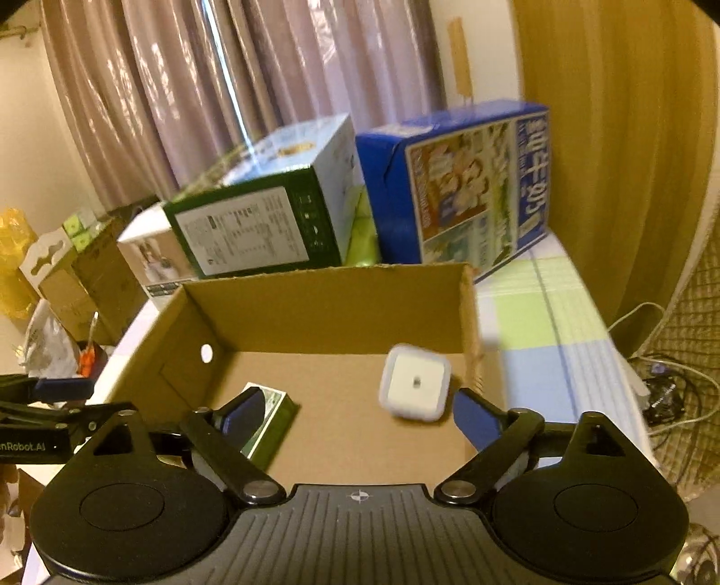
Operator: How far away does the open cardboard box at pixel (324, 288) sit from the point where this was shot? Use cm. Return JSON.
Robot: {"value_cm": 34.4}
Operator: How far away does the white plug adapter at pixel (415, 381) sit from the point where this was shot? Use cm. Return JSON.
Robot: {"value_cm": 32.0}
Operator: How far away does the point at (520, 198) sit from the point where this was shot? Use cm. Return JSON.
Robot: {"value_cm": 42.4}
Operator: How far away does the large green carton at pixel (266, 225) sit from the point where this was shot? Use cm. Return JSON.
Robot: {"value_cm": 35.3}
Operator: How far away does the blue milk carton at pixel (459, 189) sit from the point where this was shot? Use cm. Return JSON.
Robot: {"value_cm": 36.0}
